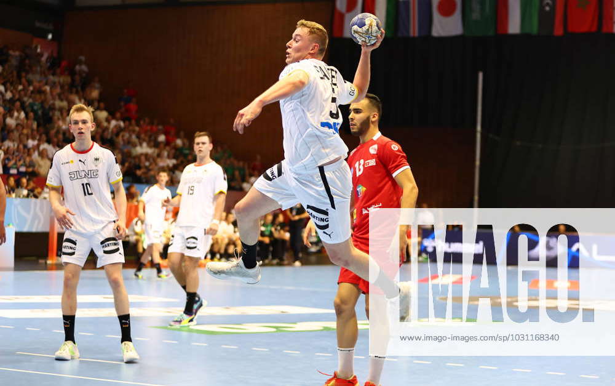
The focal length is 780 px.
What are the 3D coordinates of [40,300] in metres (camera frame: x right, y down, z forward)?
(-3.72, 1.50, 10.93)

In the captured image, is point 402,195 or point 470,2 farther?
point 470,2

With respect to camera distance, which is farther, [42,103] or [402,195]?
[42,103]

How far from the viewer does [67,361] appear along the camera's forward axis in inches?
261

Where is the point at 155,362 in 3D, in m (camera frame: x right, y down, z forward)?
(-1.30, 1.45, 6.73)

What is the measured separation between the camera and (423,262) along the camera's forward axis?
2305 cm

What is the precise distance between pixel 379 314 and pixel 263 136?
23.3 meters

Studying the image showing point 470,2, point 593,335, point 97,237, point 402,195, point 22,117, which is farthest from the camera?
point 470,2

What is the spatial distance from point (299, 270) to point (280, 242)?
7.32 ft

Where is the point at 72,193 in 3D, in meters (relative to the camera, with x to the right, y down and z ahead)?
(-2.07, 0.00, 6.92)

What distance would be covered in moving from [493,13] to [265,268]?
12003mm

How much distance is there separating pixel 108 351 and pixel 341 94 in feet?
11.6

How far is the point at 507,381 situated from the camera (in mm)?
6281

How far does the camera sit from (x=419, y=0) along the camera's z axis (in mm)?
25453

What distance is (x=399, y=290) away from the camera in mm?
5641

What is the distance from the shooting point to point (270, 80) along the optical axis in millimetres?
28766

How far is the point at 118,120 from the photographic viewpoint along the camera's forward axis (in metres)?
24.9

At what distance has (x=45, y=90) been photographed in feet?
76.6

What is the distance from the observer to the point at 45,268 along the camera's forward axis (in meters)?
16.3

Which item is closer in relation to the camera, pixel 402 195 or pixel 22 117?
pixel 402 195

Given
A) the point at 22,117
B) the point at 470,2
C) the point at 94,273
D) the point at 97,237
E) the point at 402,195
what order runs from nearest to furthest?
the point at 402,195, the point at 97,237, the point at 94,273, the point at 22,117, the point at 470,2

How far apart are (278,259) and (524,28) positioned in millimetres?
11085

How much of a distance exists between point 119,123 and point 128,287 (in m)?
12.4
